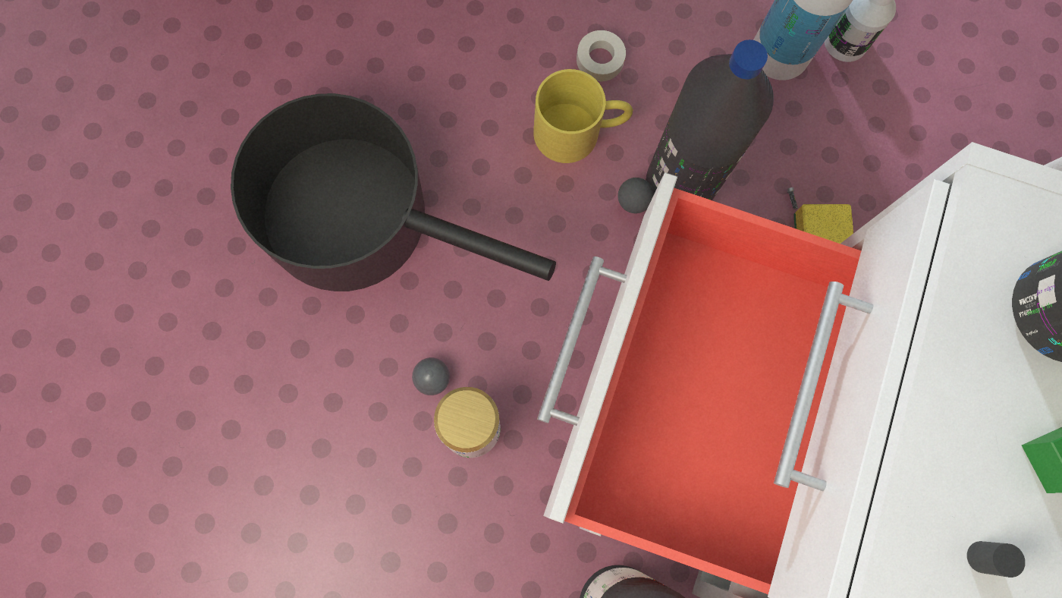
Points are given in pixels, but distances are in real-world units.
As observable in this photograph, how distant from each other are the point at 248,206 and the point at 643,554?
1.932 feet

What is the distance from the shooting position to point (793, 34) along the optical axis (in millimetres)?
1000

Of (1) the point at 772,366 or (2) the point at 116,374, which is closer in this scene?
(1) the point at 772,366

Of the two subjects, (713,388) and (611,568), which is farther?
(611,568)

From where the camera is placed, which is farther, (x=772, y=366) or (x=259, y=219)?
(x=259, y=219)

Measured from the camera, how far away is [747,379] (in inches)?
33.43

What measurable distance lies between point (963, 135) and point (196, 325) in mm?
964

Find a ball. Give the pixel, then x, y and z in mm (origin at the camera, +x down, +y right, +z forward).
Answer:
(635,195), at (-121, 122, 1016)

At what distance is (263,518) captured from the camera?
96.3cm

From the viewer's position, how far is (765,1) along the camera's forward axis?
1.124 m

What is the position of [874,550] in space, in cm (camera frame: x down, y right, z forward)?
(15.8, 21.5, 54.4)

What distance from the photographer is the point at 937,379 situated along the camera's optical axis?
570mm

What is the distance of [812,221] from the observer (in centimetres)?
102.2

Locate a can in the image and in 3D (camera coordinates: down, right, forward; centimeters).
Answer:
(467,422), at (12.4, -6.4, 87.1)

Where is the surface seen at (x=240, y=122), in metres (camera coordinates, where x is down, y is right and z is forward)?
(-0.217, -0.357, 1.068)

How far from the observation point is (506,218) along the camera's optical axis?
1049 mm

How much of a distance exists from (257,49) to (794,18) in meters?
0.650

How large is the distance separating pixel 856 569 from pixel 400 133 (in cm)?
64.1

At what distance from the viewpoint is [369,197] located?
1.046 metres
